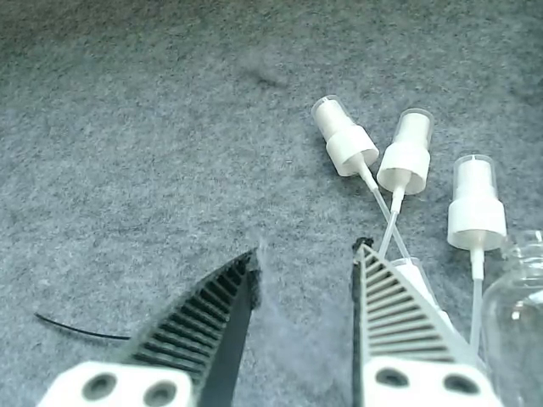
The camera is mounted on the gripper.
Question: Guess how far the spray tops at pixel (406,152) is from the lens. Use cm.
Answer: Estimated at 18.5 cm.

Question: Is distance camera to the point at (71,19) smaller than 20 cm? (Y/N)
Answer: N

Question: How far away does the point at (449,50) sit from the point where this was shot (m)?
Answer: The point at (449,50) sits about 0.230 m away.

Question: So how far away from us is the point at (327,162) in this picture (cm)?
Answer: Depth: 21.2 cm.

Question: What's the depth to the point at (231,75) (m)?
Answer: 0.260 m, roughly.

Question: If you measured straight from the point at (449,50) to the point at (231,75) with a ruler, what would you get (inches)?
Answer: I get 5.4 in.

